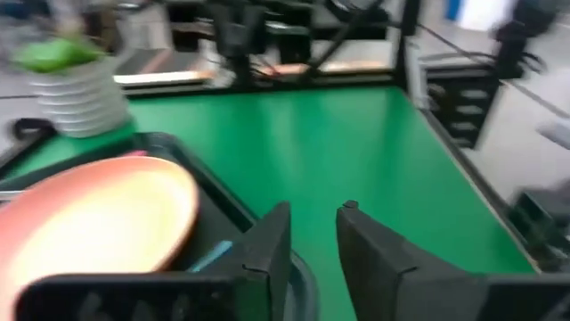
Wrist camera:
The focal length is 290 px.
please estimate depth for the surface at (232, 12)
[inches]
14.7 in
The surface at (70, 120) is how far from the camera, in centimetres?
54.1 cm
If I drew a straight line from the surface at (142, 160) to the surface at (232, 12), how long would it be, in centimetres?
25.3 cm
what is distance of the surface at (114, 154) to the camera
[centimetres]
50.3 cm
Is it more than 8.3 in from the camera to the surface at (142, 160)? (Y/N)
Y
